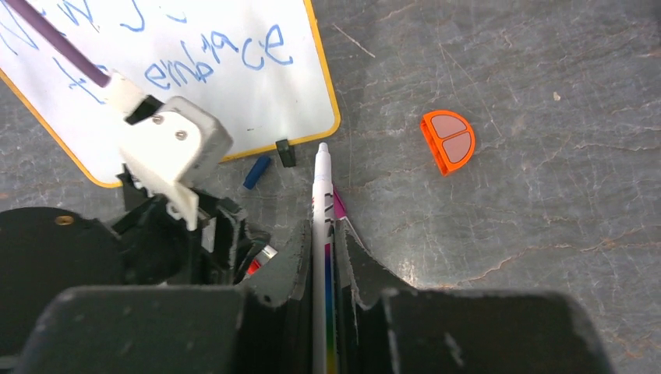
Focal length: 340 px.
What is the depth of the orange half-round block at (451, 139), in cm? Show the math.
Real size ~ 6.0 cm
Endpoints: (438, 111), (463, 165)
Apparent size = sqrt((463 - 438)**2 + (165 - 111)**2) = 60 px
Distance from the camera = focal length * real size / apparent size = 340 * 6.0 / 60 = 34.0 cm
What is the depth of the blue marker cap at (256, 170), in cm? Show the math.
Real size ~ 4.3 cm
Endpoints: (245, 187), (267, 156)
Apparent size = sqrt((267 - 245)**2 + (187 - 156)**2) = 38 px
Distance from the camera = focal length * real size / apparent size = 340 * 4.3 / 38 = 38.5 cm
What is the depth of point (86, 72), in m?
0.172
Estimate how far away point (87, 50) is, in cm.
30.1
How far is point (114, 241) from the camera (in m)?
0.148
